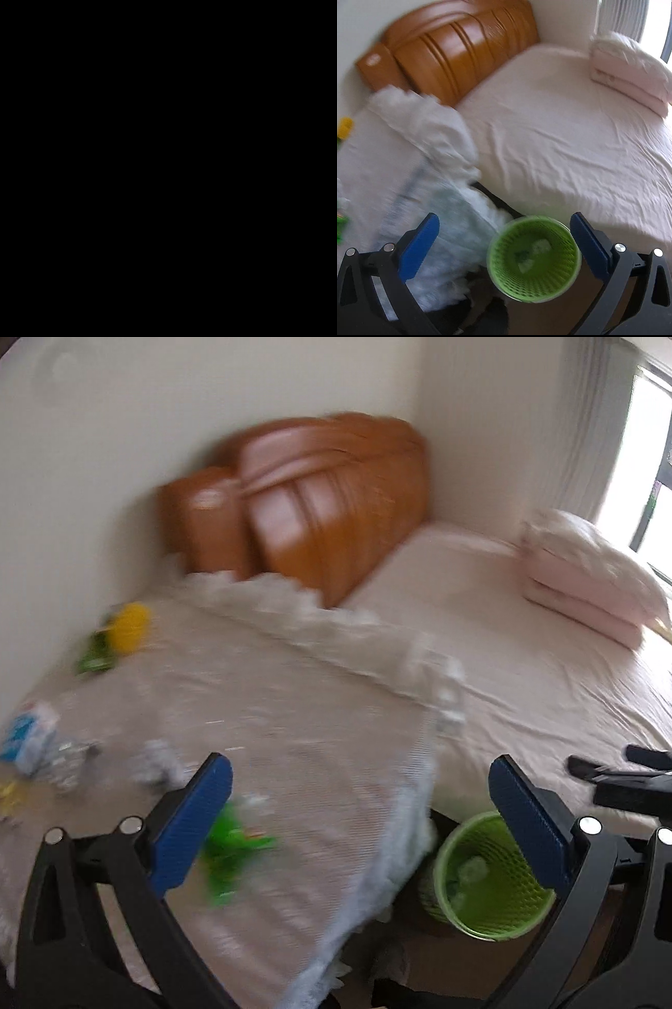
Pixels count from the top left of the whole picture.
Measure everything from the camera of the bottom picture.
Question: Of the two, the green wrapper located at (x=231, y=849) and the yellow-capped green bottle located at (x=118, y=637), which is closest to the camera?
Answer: the green wrapper

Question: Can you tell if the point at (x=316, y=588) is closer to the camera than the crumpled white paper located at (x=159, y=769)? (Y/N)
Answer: N

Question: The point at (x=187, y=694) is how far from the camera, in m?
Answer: 0.351 m

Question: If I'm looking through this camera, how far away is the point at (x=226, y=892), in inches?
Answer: 7.9 in

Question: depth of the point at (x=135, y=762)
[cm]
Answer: 28.6 cm

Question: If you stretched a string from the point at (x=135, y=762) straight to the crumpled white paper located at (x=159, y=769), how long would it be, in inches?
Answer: 3.4 in

